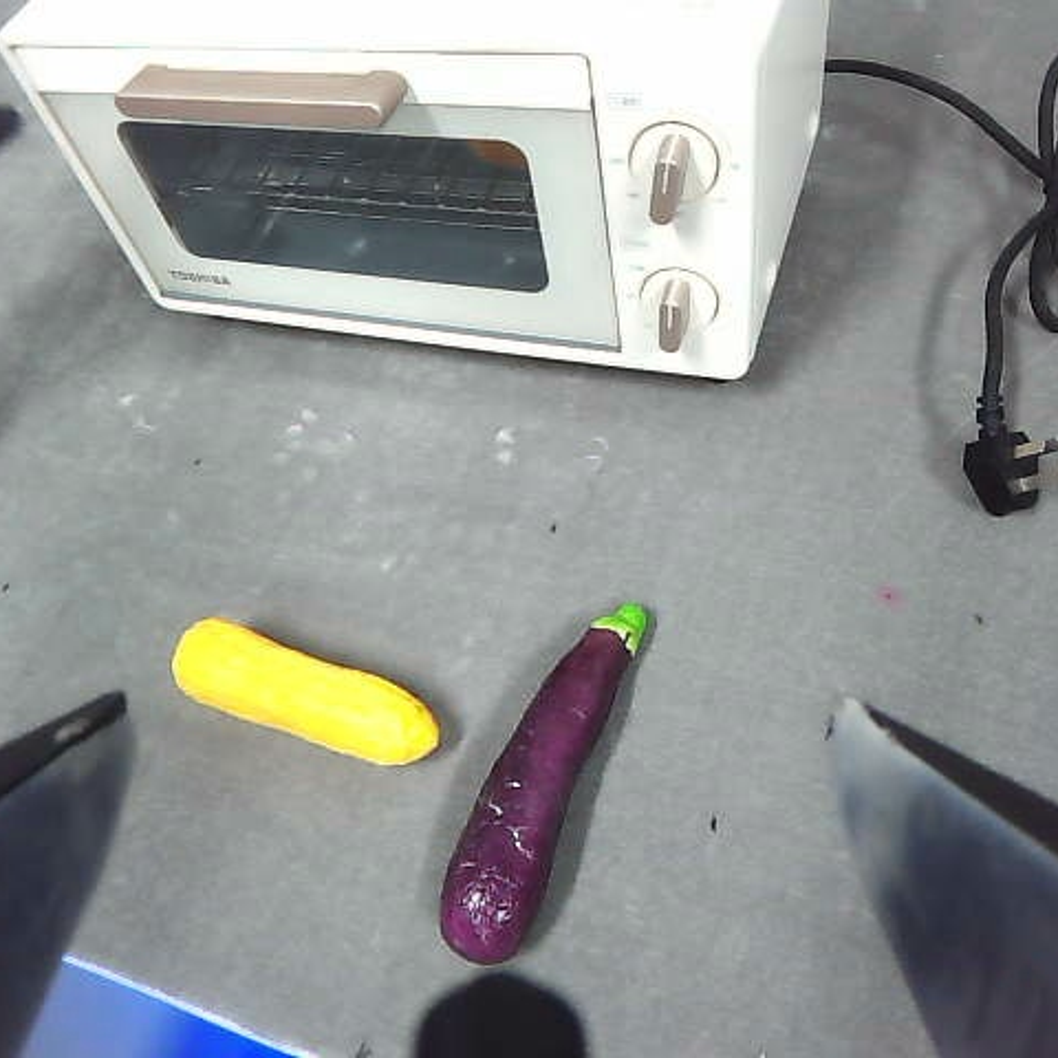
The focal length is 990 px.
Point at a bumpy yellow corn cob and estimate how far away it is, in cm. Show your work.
Position in the image: (303, 691)
Edge pixels: (175, 647), (439, 745)
Span in pixels = √((439 - 175)² + (745 - 647)²) = 282 px
Actual span ≈ 13.2 cm
Depth = focal length · actual span / span in pixels = 990 · 13.2 / 282 = 46.3 cm
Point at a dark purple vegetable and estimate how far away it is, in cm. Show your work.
Position in the image: (536, 792)
Edge pixels: (465, 960), (602, 618)
Span in pixels = √((602 - 465)² + (960 - 618)²) = 368 px
Actual span ≈ 15.0 cm
Depth = focal length · actual span / span in pixels = 990 · 15.0 / 368 = 40.4 cm
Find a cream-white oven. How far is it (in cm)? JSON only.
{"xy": [424, 188], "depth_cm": 46.6}
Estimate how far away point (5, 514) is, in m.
0.57
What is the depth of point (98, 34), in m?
0.45
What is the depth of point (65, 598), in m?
0.53
